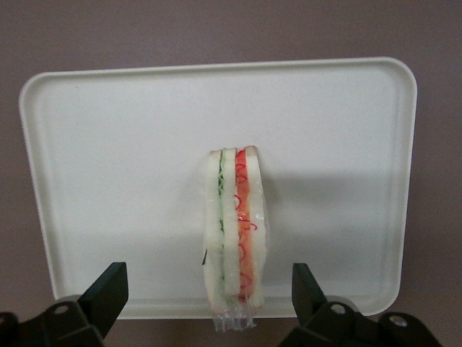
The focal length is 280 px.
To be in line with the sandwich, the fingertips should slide 0.015 metres to the right.
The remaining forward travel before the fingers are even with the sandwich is 0.056 metres.
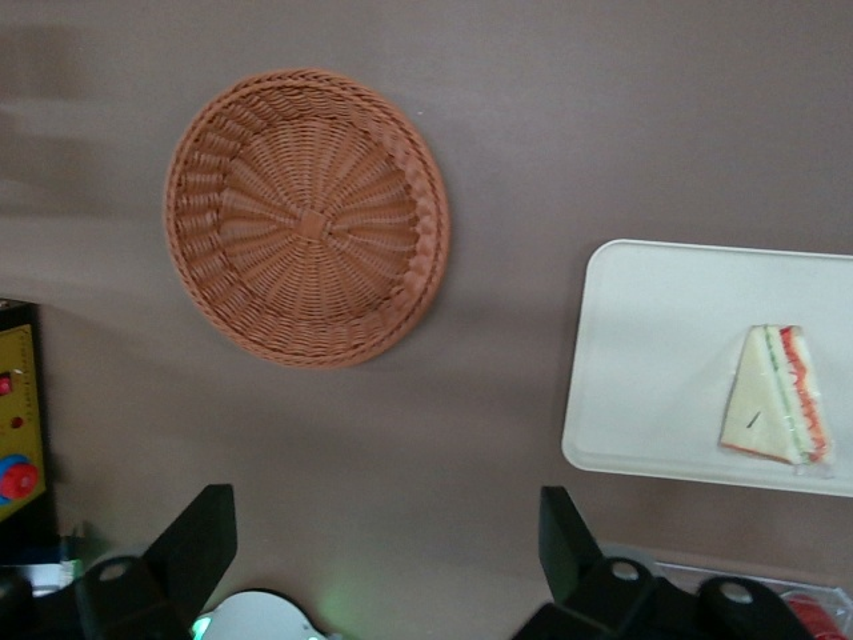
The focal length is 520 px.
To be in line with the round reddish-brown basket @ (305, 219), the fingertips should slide 0.118 metres to the left.
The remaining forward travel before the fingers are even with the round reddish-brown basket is 0.409 metres.
